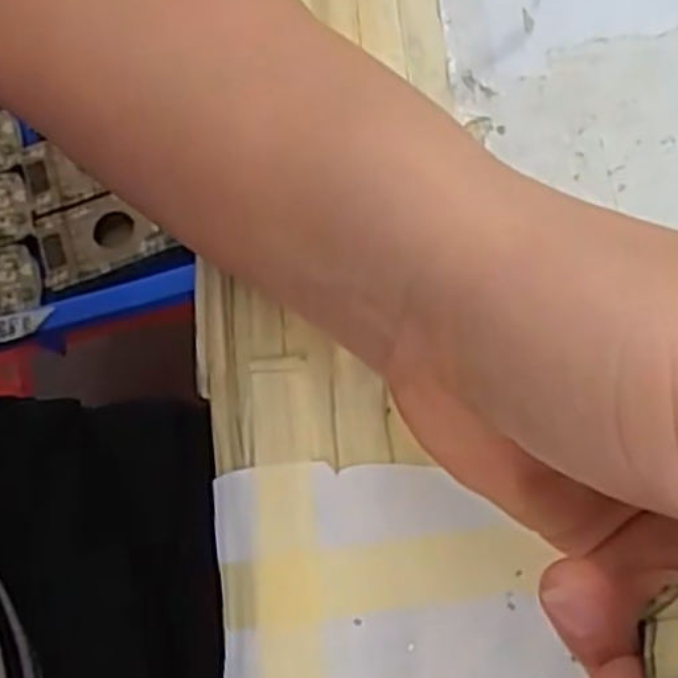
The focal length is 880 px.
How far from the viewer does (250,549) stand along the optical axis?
0.230m

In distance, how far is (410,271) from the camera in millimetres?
152

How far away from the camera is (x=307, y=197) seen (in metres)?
0.169

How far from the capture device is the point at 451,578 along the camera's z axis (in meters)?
0.218

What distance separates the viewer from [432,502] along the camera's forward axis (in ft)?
0.727

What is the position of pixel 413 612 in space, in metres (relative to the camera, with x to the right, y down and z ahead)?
(0.019, 0.063, 0.217)

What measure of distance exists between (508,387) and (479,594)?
0.312 feet

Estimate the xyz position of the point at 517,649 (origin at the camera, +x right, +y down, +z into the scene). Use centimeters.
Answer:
(4.3, 7.1, 21.2)

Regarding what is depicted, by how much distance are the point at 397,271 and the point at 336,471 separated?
0.276ft

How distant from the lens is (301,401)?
230 millimetres

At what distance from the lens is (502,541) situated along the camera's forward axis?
0.713 ft

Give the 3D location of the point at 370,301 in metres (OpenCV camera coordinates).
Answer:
(0.007, -0.008, 0.165)

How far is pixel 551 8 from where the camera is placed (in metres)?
0.253

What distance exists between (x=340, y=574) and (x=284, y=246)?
0.283ft

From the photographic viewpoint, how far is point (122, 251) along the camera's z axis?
558mm
